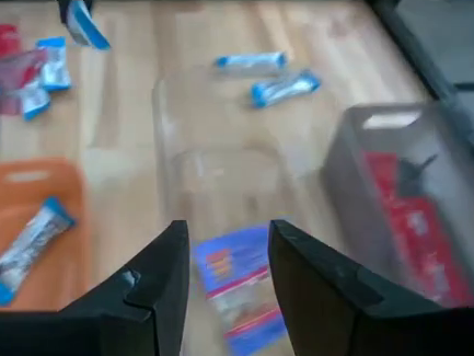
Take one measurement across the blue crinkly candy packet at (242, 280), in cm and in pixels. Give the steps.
Physical span: about 9.4 cm
Endpoints: (228, 234), (263, 346)
Span in the image = sqrt((263 - 228)^2 + (346 - 234)^2) = 117 px
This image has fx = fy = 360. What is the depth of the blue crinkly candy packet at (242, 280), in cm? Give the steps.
Distance = focal length * physical span / span in the image = 360 * 9.4 / 117 = 28.9 cm
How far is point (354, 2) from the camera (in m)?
0.581
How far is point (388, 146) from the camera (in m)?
0.387
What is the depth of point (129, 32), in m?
0.492
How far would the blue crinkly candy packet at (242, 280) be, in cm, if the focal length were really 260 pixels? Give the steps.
Distance = focal length * physical span / span in the image = 260 * 9.4 / 117 = 20.9 cm
